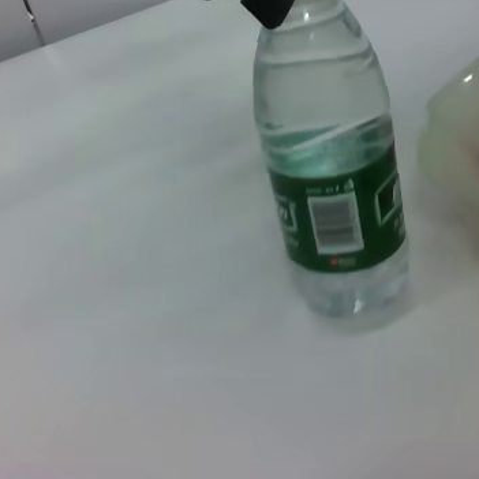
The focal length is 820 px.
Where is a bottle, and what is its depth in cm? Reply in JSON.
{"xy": [321, 96], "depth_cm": 35.2}
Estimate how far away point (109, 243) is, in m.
0.52
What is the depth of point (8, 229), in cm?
55.9
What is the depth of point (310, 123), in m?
0.35
